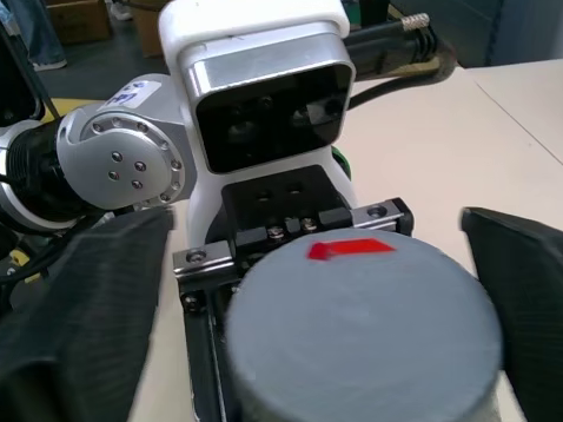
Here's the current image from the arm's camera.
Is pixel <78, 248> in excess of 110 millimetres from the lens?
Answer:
Nope
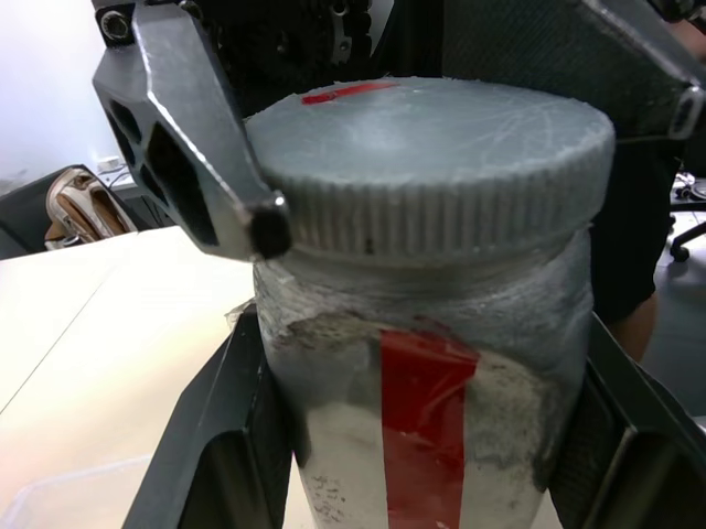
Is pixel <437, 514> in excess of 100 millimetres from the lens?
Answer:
Nope
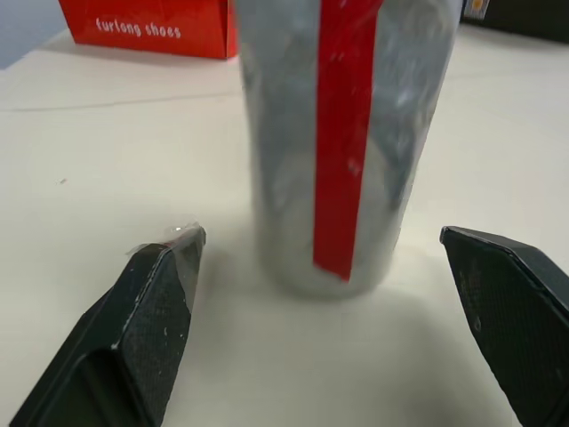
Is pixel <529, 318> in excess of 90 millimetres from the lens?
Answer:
Nope
